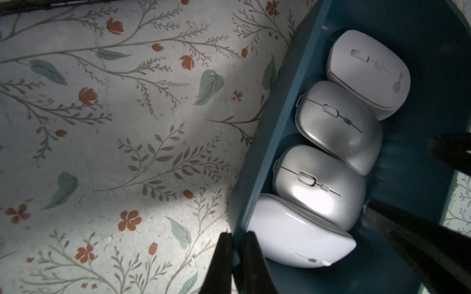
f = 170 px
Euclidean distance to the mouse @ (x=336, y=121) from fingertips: 4.5 in
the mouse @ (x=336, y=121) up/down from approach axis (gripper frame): 1.8 in up
